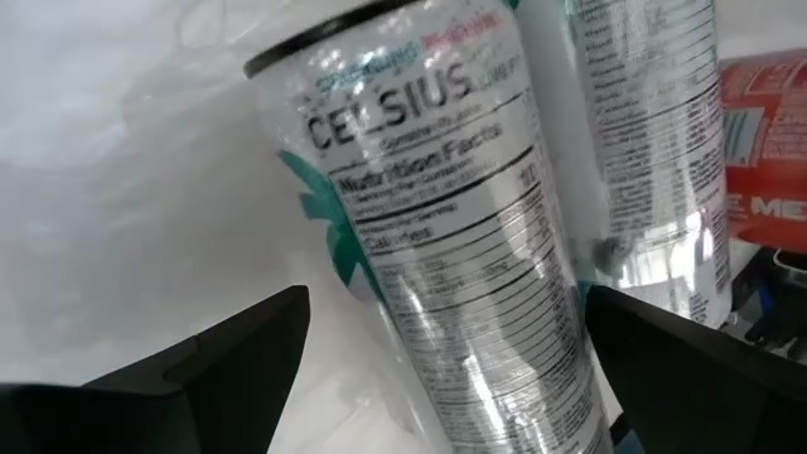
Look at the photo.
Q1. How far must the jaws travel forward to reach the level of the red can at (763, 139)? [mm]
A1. Around 28 mm forward.

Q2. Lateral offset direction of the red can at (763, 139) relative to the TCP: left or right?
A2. I'm going with right.

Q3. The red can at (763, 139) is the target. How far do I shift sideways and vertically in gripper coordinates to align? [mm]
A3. You'd move 97 mm right and 40 mm up.

